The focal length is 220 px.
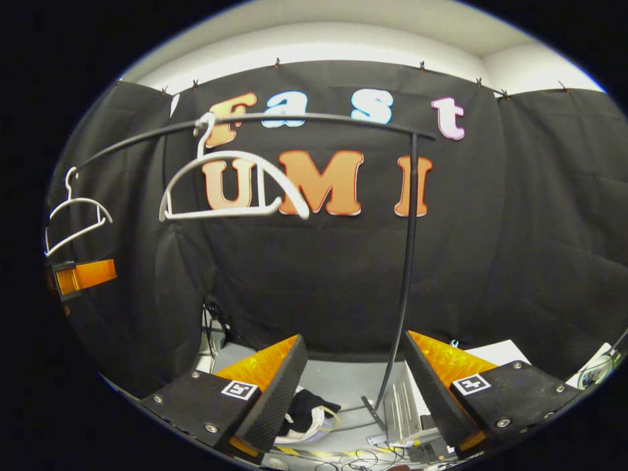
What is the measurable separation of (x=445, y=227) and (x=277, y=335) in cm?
131.0

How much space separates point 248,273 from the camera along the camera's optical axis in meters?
1.150

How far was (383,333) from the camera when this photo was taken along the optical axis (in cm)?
116.3

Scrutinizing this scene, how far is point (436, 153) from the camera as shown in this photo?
82.0 centimetres

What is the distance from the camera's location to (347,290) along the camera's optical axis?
3.557ft

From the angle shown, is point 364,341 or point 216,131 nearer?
point 216,131

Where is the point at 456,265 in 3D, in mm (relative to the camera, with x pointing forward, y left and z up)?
(948, -786, -192)

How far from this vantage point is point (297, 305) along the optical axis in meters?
1.162

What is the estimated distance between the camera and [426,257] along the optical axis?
96.8cm

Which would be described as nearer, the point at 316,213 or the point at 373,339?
the point at 316,213

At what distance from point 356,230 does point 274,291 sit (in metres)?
0.614

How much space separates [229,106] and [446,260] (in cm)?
157.8

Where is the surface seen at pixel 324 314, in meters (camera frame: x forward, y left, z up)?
(1.156, -0.047, -0.528)

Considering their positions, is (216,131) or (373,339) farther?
(373,339)

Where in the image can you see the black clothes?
(309, 405)

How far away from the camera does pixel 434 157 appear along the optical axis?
0.827 meters

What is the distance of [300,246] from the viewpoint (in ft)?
3.415

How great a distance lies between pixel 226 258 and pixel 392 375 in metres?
1.407
